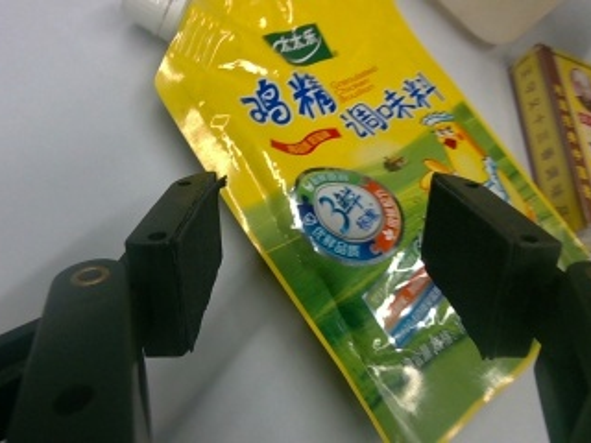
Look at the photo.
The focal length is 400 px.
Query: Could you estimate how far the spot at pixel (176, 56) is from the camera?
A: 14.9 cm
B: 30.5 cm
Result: A
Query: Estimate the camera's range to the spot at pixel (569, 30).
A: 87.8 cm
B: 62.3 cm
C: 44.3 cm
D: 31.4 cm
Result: D
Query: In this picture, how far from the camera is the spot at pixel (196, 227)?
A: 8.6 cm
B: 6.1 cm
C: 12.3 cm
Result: A
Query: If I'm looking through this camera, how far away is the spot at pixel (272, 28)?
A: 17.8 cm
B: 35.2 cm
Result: A
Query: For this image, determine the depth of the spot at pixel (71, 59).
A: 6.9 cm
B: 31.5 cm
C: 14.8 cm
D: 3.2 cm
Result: C
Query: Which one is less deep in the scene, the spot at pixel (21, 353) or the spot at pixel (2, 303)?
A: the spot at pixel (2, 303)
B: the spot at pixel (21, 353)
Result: B
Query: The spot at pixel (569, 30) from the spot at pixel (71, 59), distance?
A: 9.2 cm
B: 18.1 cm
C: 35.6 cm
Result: C
